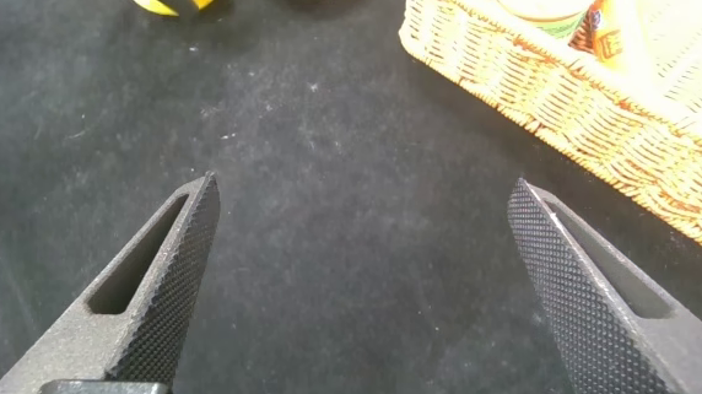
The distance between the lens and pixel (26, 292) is 249 mm.
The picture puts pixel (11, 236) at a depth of 268 mm.
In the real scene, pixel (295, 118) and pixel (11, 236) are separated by 218 mm, point to point.
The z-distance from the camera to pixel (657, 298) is 85 mm.
